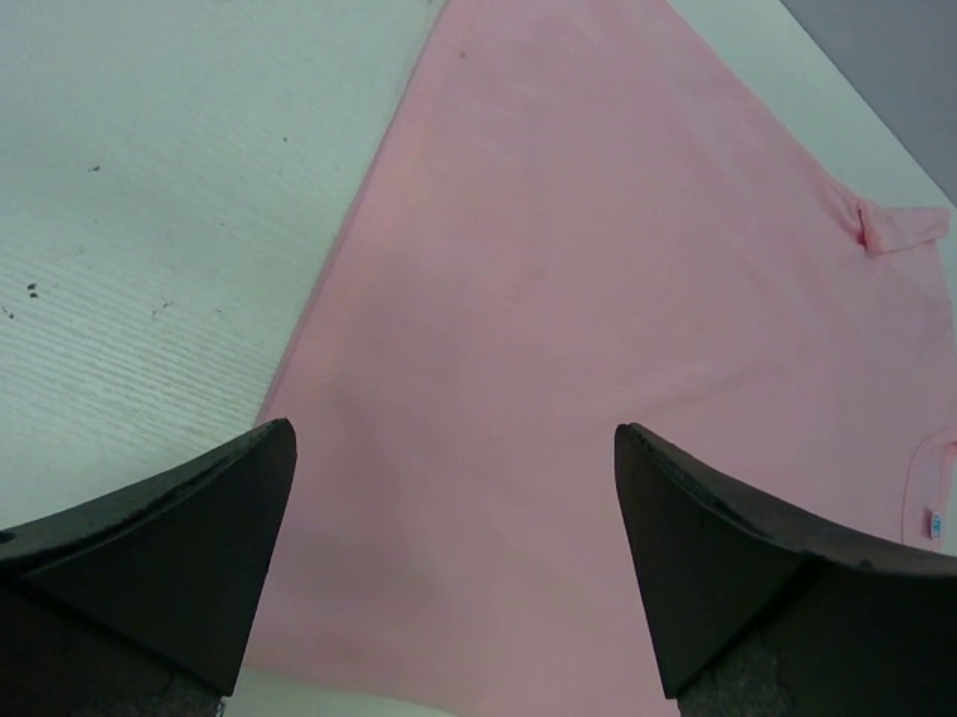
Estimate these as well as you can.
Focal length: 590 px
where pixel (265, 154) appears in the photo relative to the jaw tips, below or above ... Above.
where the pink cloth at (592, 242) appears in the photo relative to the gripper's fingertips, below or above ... Above.
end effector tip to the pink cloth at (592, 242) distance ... 22.2 cm.
